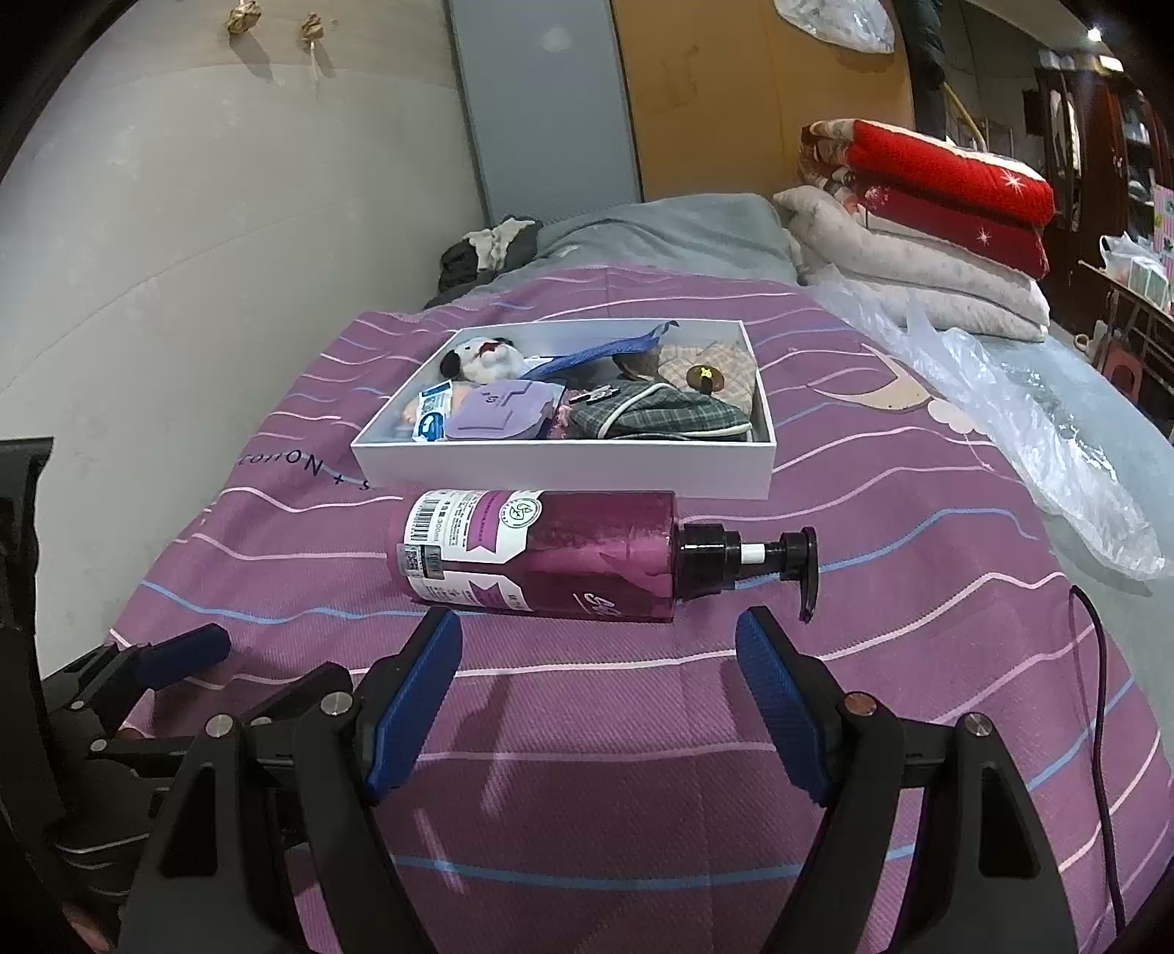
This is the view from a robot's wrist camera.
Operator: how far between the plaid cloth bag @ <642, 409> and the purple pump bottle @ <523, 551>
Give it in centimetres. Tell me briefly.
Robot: About 10.7 cm, straight-line.
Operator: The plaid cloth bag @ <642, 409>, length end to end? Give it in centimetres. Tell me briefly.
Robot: Roughly 9.7 cm at its longest.
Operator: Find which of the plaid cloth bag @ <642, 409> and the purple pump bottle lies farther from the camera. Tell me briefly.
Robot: The plaid cloth bag, by depth.
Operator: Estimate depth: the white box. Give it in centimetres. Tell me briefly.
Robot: 23.7 cm.
